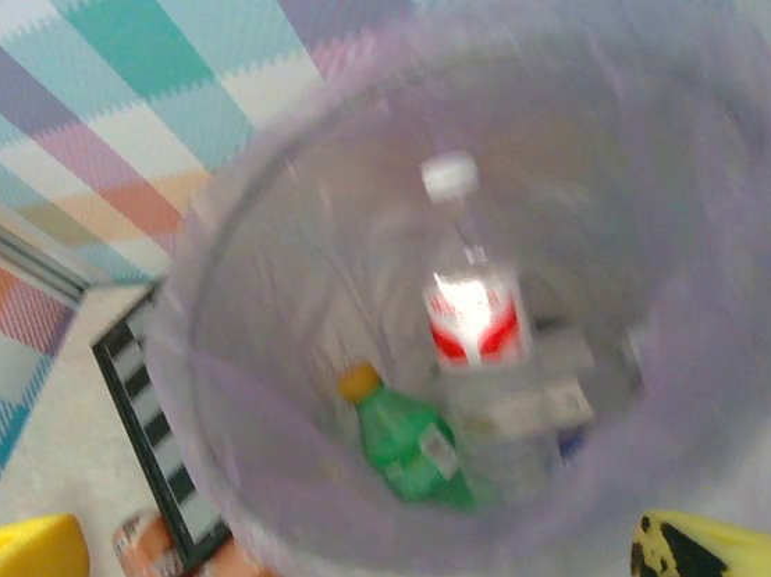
Query: Suppose you drive the end effector forward by 100 mm. Would you still come up short of the green bottle at (x=405, y=438)?
Result: Yes
Query: Where does the green bottle at (x=405, y=438) sit laterally compared with the fingertips?
Result: Right by 36 mm
